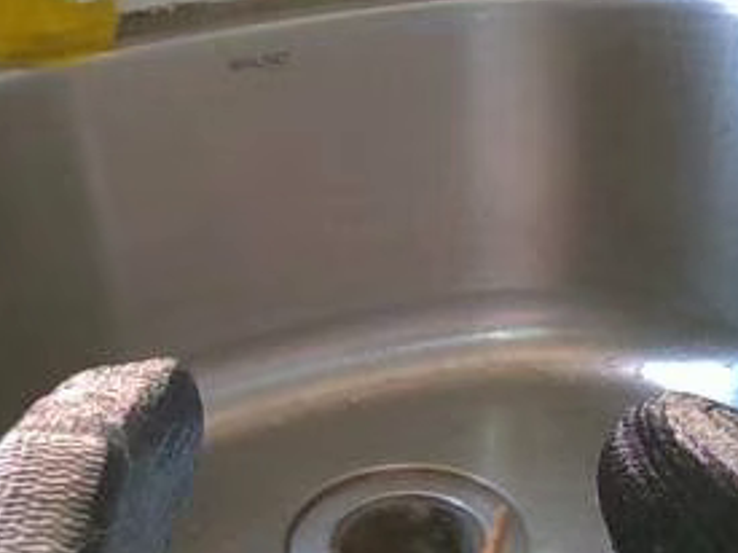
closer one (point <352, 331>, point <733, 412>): point <733, 412>
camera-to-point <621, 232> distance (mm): 554
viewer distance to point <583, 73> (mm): 540
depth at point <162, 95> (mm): 509
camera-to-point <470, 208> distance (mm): 567
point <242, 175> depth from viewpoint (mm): 533
